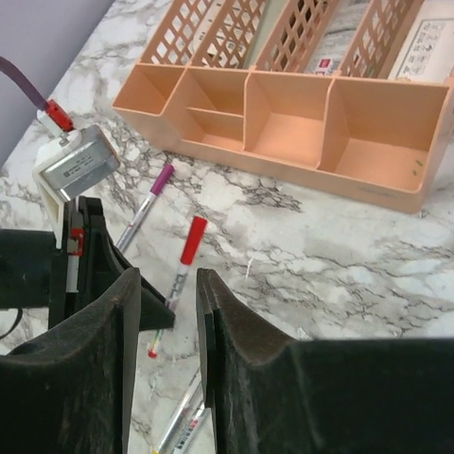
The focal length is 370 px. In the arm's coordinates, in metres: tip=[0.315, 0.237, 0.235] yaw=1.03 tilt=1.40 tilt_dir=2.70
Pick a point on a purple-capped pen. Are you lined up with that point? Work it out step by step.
Purple-capped pen: at (126, 236)
Spot straight below the gripper: (299, 353)
Error right in the picture ≈ -0.185 m
Error up in the picture ≈ 0.153 m
Picture right, in the arm's axes = (cos(yaw), sin(yaw)) = (cos(1.03), sin(1.03)) = (0.515, 0.857)
Picture up, in the arm's axes = (-sin(yaw), cos(yaw)) = (-0.857, 0.515)
Move = error right × picture right + error up × picture up = -0.185 × (0.515, 0.857) + 0.153 × (-0.857, 0.515) = (-0.226, -0.080) m
Target = tip + move = (0.315, 0.237) + (-0.226, -0.080) = (0.089, 0.157) m
Distance to move = √((-0.226)² + (-0.080)²) = 0.240 m
Lined up (within 0.02 m)? 0.240 ≥ 0.02, so no
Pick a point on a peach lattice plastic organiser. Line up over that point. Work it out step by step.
Peach lattice plastic organiser: at (351, 132)
Spot straight below the gripper: (299, 353)
Error right in the picture ≈ 0.085 m
Error up in the picture ≈ 0.192 m
Picture right, in the arm's axes = (cos(yaw), sin(yaw)) = (cos(1.03), sin(1.03)) = (0.515, 0.857)
Picture up, in the arm's axes = (-sin(yaw), cos(yaw)) = (-0.857, 0.515)
Move = error right × picture right + error up × picture up = 0.085 × (0.515, 0.857) + 0.192 × (-0.857, 0.515) = (-0.121, 0.172) m
Target = tip + move = (0.315, 0.237) + (-0.121, 0.172) = (0.194, 0.409) m
Distance to move = √((-0.121)² + 0.172²) = 0.210 m
Lined up before moving (within 0.02 m)? 0.210 ≥ 0.02, so no
